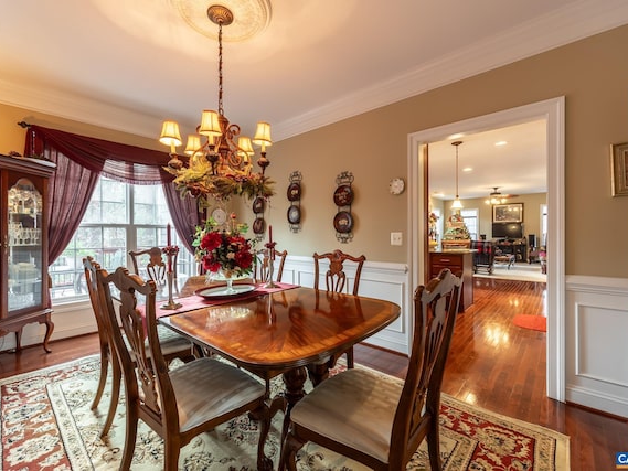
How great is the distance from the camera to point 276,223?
13.3 ft

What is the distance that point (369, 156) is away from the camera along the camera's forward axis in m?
3.09

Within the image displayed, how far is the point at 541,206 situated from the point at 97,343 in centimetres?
1274

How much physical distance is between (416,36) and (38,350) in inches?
175

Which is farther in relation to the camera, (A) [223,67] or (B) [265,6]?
(A) [223,67]

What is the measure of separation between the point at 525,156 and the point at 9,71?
7.21 m

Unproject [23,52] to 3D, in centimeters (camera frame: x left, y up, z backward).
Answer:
(233, 147, -221)

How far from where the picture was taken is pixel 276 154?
4002mm

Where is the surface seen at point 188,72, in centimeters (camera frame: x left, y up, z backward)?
(114, 147, -255)

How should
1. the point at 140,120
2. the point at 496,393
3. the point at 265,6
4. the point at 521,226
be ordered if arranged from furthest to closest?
the point at 521,226
the point at 140,120
the point at 496,393
the point at 265,6

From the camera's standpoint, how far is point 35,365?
246 cm

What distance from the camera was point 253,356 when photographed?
107cm

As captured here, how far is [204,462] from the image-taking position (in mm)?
1465

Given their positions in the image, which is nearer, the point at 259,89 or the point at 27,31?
the point at 27,31

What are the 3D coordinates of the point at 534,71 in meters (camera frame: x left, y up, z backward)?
(-1.60, 1.20, -2.19)

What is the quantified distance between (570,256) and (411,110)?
173 centimetres

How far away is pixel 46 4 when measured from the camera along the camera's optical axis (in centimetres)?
176

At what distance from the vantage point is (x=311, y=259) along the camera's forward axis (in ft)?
11.9

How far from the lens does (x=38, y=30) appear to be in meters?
1.97

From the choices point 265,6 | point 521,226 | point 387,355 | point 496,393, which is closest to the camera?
point 265,6

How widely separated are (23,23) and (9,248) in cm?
179

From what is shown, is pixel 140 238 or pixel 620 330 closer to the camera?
pixel 620 330

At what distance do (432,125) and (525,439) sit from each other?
2.36 meters
